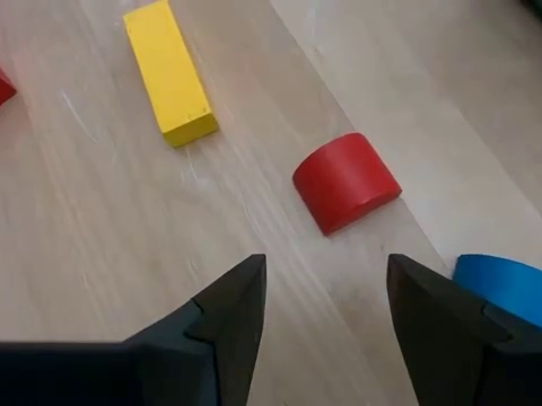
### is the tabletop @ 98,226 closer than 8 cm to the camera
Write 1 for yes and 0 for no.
0

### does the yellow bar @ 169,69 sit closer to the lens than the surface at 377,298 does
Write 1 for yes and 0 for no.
0

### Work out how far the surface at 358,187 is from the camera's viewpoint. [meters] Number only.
0.139

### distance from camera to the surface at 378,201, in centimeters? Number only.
14.6

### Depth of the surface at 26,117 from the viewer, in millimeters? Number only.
195

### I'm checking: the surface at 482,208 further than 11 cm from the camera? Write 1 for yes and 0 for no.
1

